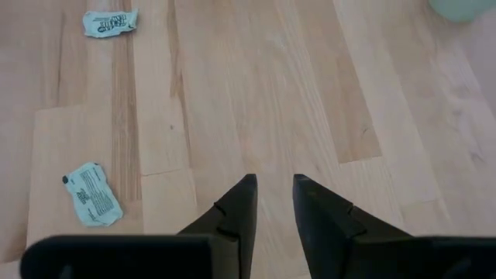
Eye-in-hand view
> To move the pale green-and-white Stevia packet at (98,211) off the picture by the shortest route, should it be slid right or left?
Left.
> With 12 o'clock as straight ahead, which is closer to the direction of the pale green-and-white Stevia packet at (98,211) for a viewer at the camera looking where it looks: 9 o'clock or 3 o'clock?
9 o'clock.
